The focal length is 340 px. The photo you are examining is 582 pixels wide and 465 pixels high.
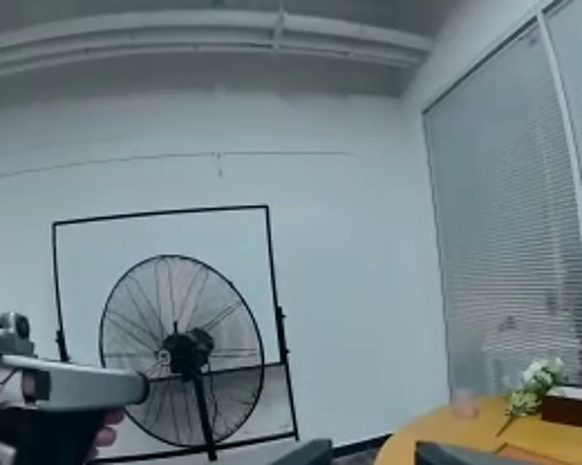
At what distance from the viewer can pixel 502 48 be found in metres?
1.467

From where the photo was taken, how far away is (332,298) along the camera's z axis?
227.7 cm

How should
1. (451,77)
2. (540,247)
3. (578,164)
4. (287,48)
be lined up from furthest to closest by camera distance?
(287,48), (451,77), (540,247), (578,164)

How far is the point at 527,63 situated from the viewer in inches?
51.76

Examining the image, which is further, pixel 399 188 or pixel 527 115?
pixel 399 188

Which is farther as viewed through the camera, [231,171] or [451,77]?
[231,171]

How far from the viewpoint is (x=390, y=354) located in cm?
223.3

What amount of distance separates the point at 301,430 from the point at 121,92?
8.811 ft

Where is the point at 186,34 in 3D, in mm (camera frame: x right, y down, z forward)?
(-672, -1214, 2030)

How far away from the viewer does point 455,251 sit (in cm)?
199.4

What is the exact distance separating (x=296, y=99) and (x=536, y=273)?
2027mm

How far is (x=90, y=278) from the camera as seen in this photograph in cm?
190.1

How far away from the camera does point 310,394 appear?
2.155m

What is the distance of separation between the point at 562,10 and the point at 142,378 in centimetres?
184.9

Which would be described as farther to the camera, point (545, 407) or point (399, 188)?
point (399, 188)

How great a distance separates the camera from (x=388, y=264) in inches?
92.65

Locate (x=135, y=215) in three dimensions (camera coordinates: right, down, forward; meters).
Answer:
(-0.884, -0.107, 1.951)

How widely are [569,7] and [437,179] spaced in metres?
1.332

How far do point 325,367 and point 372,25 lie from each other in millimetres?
2322

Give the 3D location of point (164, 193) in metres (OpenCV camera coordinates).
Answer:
(-0.841, -0.267, 2.310)

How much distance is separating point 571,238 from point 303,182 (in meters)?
1.728

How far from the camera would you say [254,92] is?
2509 millimetres

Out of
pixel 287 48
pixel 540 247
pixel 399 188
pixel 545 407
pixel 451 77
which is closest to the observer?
pixel 545 407
